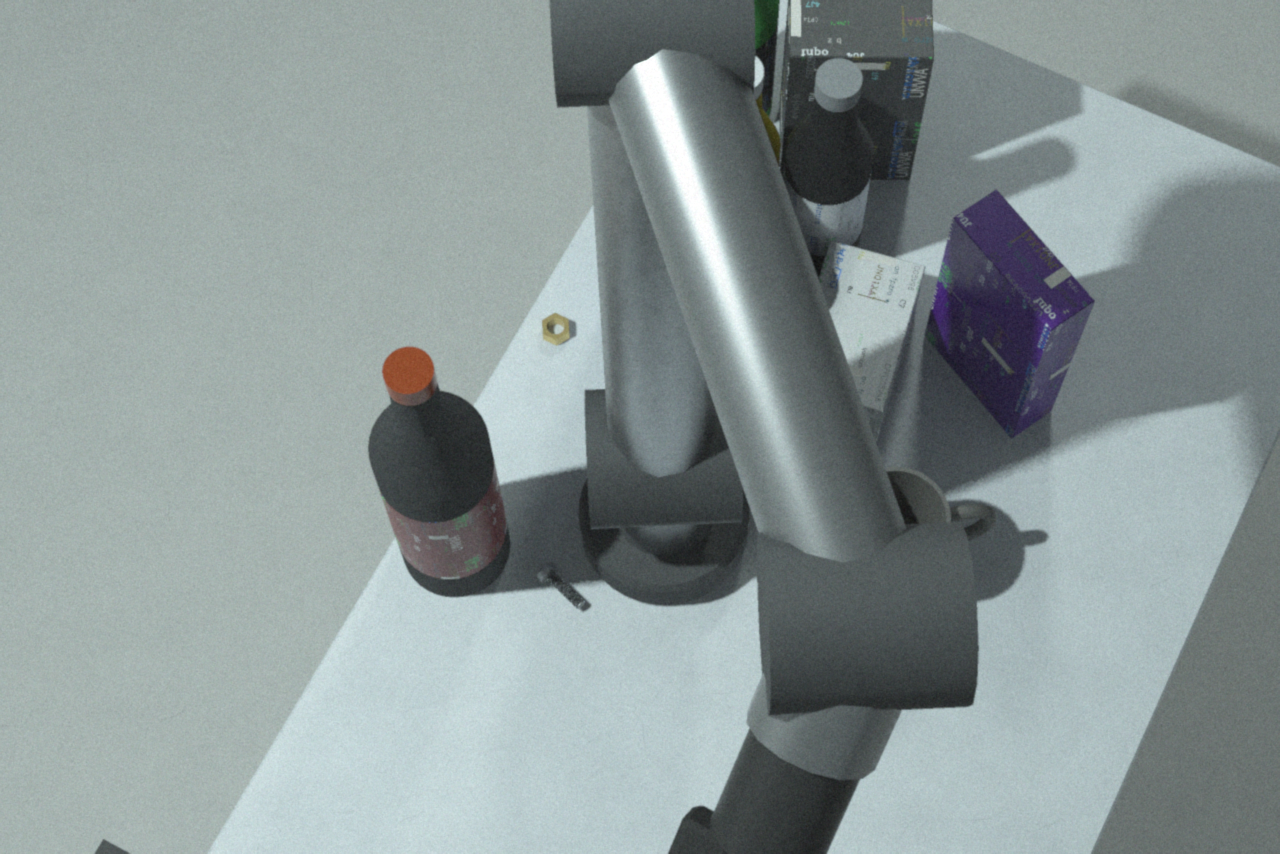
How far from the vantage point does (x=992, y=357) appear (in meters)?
1.520

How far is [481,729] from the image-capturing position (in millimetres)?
1502

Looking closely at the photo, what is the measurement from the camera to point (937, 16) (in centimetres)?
268.7

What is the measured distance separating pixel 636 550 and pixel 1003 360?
0.281 meters

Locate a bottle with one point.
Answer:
[830, 162]

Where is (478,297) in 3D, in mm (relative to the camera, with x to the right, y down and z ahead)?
(-186, -149, 2551)

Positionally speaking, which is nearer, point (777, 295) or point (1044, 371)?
point (777, 295)

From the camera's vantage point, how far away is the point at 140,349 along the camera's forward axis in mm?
2533

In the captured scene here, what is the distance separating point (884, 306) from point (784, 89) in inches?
6.97

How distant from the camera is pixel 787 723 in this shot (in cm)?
106.6

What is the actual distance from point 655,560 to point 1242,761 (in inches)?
41.75

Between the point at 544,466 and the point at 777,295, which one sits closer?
the point at 777,295

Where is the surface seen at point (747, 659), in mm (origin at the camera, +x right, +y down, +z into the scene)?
(74, 159, 1518)

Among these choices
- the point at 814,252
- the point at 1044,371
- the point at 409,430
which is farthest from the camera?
the point at 814,252

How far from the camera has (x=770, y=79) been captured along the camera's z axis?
1628mm

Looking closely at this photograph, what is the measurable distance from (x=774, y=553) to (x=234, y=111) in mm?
1749

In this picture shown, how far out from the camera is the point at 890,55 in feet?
4.933

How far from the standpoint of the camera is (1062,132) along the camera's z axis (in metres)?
1.673
